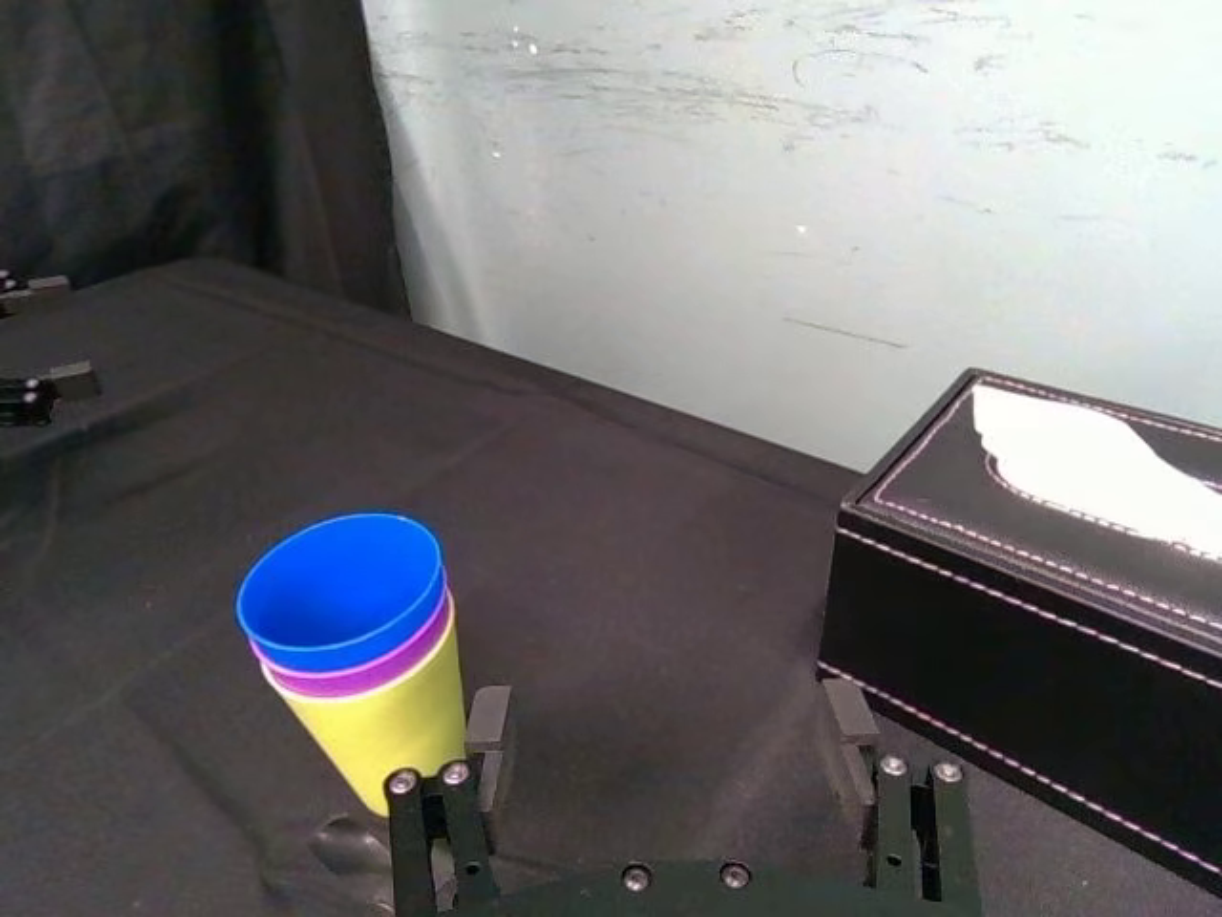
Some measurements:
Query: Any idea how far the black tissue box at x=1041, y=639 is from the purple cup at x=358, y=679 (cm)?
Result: 21.2 cm or so.
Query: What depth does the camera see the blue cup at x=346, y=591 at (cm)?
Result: It's 27.4 cm away.
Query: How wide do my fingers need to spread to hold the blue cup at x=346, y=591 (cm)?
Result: I'd put it at 6.3 cm.
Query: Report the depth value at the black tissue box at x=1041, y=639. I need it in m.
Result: 0.236 m or so.
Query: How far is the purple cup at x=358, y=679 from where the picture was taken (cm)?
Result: It's about 22.3 cm away.
